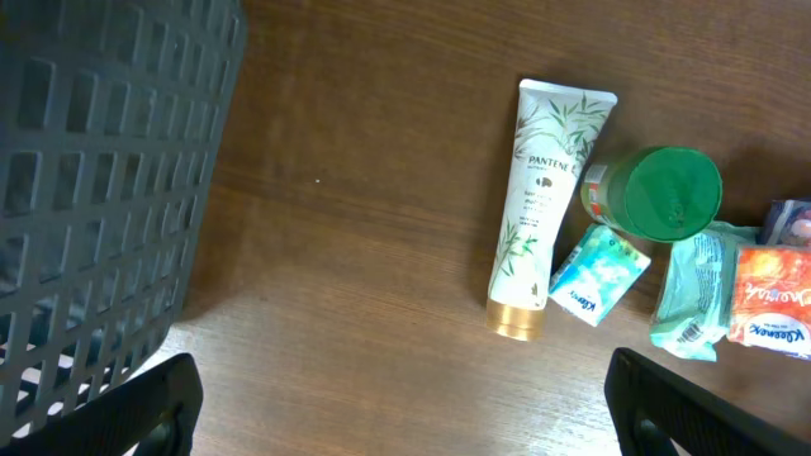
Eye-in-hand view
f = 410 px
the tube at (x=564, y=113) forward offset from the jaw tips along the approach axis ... 27 cm.
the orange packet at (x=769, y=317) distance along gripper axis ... 17 cm.
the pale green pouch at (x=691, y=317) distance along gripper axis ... 20 cm.
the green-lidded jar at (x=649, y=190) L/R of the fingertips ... Right.
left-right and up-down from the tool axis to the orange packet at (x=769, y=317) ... 27 cm to the right, 12 cm down.
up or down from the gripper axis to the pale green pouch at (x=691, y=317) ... Down.
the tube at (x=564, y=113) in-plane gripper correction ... 13 cm to the right, 1 cm up.
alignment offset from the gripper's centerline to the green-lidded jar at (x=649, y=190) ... 17 cm to the right, 3 cm down.
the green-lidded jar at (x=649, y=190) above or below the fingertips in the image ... Above.
